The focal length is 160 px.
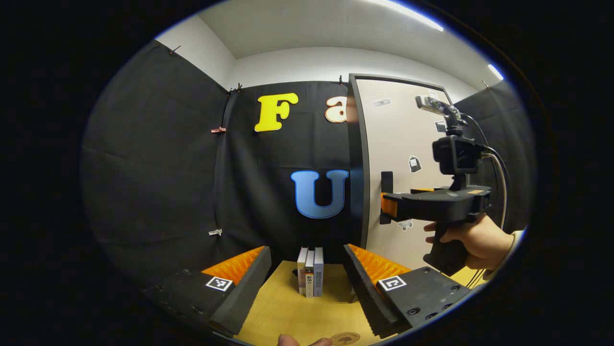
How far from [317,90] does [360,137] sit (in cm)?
75.9

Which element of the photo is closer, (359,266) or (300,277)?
(359,266)

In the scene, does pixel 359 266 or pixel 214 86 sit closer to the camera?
pixel 359 266

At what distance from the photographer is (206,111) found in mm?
736

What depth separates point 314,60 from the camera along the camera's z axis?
934 millimetres

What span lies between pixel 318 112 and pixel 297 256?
1.037 meters

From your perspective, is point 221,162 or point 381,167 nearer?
point 381,167

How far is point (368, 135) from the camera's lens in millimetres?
373

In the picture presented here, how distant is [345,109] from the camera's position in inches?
34.71

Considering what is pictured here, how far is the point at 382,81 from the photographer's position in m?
0.372

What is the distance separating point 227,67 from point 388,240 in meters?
1.729

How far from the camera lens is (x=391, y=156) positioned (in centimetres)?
36.1

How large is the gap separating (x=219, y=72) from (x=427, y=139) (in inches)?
57.79

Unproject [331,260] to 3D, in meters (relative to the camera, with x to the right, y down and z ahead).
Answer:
(0.159, 0.599, 0.808)

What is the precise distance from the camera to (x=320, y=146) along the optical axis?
33.94 inches

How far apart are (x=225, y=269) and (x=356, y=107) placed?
471 millimetres

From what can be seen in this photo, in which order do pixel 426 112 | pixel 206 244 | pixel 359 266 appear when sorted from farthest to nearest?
1. pixel 206 244
2. pixel 426 112
3. pixel 359 266

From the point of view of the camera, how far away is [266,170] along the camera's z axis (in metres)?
0.880

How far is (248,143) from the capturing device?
0.898 metres

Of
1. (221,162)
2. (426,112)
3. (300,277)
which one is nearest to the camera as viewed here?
(426,112)

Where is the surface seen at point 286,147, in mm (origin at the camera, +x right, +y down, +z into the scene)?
(-114, -184, 879)

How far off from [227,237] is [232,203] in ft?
0.899

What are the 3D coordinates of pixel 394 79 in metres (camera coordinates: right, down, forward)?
(0.304, -0.374, 0.362)
